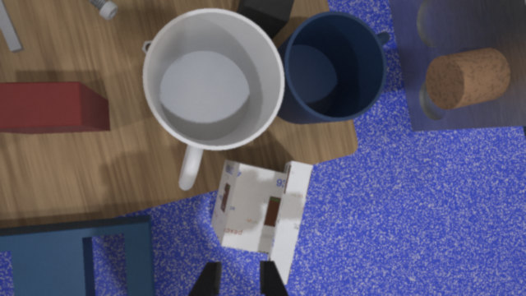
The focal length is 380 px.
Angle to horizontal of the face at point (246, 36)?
88 deg.

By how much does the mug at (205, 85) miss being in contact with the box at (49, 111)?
3.6 cm.

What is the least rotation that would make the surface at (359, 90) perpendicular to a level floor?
1 deg.

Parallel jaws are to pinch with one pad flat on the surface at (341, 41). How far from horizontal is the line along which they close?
1 deg.

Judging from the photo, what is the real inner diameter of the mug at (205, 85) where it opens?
9.0 cm.

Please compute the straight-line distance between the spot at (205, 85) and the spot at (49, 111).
14.3 cm.

